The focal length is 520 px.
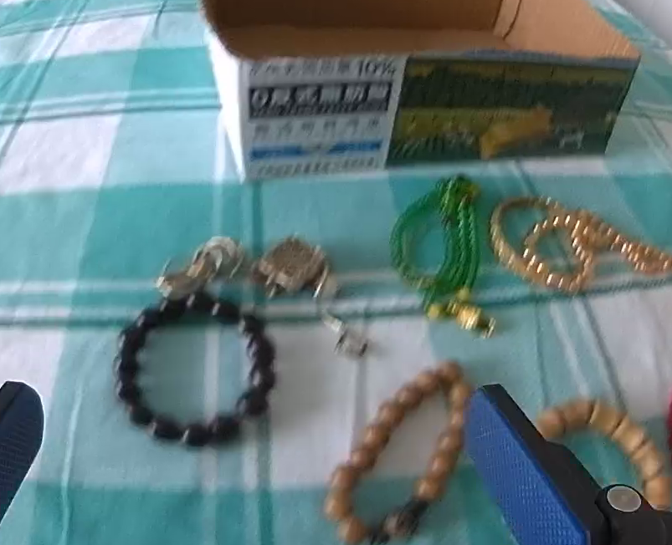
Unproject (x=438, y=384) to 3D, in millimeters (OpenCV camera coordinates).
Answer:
(46, 48, 219)

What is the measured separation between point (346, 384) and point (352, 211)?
0.106 meters

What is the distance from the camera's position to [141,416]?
0.636 ft

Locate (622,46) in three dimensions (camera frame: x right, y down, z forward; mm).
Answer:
(220, -160, 316)

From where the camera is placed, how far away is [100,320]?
0.738 ft

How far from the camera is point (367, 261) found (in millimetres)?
267

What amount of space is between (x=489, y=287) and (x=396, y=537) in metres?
0.137

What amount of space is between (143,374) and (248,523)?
80mm

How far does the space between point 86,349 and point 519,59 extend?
273mm

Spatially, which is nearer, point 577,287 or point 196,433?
point 196,433

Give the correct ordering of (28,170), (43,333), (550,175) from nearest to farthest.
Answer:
(43,333) → (28,170) → (550,175)

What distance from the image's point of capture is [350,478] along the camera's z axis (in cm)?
18.7

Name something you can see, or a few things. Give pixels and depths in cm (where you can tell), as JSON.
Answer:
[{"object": "open cardboard box", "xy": [423, 98], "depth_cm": 27.4}, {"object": "black bead bracelet", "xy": [195, 368]}, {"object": "gold chain", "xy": [591, 248]}]

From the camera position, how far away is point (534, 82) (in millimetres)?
281

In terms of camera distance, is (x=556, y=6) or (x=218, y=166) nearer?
(x=218, y=166)

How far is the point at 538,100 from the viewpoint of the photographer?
0.965 feet

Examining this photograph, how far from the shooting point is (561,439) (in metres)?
0.213

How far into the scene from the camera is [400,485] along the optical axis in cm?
19.5
